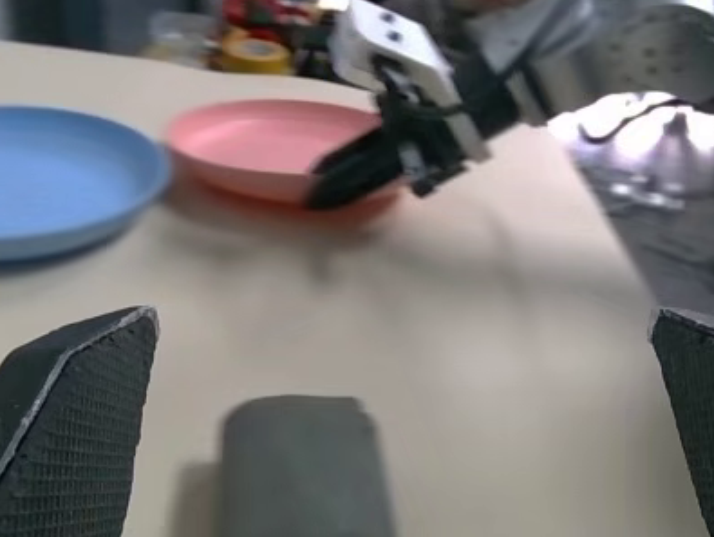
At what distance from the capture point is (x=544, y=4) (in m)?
0.404

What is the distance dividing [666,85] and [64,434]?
1.265 feet

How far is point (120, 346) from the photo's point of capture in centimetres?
8.8

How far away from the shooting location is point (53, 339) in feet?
0.267

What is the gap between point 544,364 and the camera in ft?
1.210

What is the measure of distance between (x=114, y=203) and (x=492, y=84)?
0.778 ft

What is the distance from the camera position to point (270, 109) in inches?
22.92

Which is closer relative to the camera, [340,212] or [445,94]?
[445,94]

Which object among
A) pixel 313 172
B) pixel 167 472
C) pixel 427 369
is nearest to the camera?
pixel 167 472

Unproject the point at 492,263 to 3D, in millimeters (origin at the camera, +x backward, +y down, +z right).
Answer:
(-457, -3, 86)

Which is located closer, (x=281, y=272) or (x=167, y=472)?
(x=167, y=472)

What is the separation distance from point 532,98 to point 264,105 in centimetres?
24.8

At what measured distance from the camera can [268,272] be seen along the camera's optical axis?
1.337 ft

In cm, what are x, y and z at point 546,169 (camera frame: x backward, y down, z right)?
(-61.3, -8.5, 16.1)

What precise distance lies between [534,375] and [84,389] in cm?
30.9

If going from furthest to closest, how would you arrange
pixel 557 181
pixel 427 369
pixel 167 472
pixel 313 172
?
pixel 557 181 > pixel 313 172 > pixel 427 369 > pixel 167 472

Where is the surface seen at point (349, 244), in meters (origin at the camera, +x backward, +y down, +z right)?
(-0.450, -0.015, -0.005)

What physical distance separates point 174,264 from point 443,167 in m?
0.165

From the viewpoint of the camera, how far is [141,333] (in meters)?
0.096

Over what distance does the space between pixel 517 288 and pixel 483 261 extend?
0.033 meters

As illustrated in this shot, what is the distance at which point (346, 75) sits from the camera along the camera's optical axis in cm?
39.0

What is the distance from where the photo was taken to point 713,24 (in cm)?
35.5
